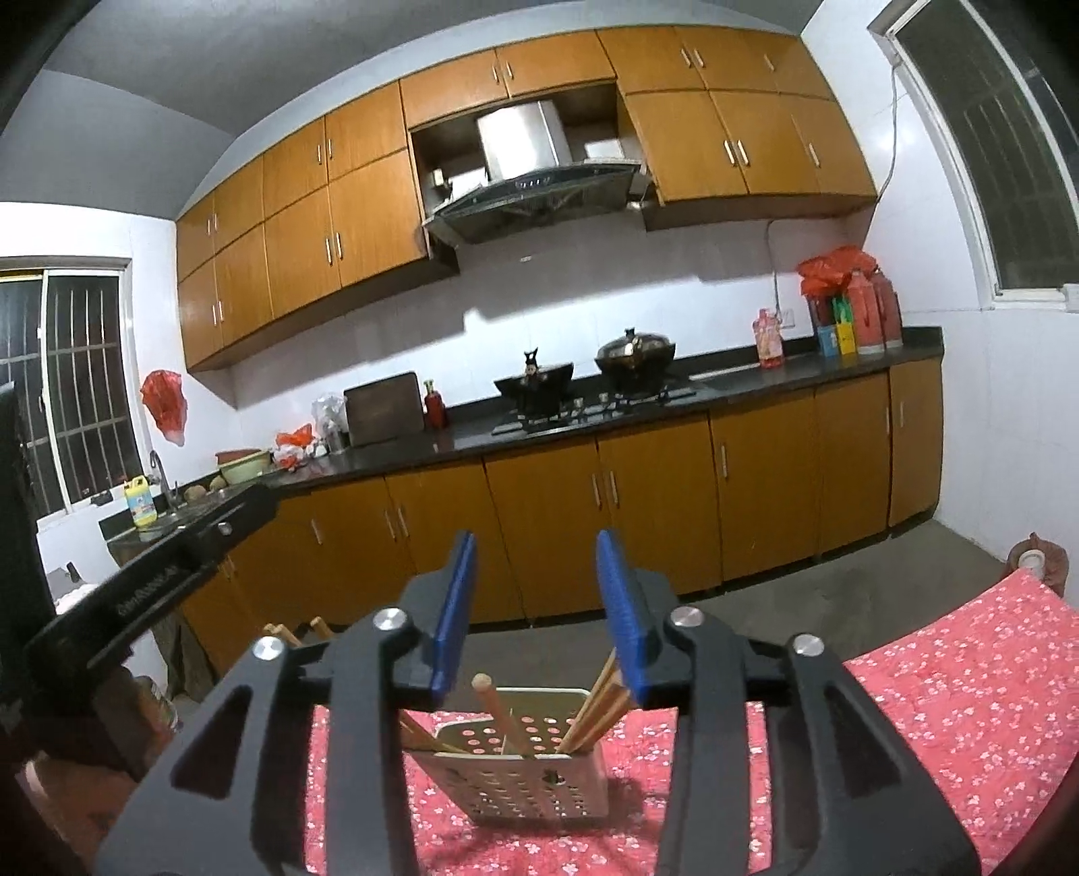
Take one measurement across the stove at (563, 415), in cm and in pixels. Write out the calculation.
True size ≈ 78.2 cm
Edges: (490, 432), (694, 386)
Apparent size = sqrt((694 - 490)^2 + (432 - 386)^2) = 209 px
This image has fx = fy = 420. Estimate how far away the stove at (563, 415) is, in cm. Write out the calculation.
Depth = focal length * true size / apparent size = 420 * 78.2 / 209 = 157.1 cm
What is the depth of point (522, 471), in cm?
136.7
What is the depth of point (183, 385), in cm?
169.0
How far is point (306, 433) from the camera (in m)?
2.016
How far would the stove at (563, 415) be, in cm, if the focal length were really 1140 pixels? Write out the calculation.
Depth = focal length * true size / apparent size = 1140 * 78.2 / 209 = 426.5 cm
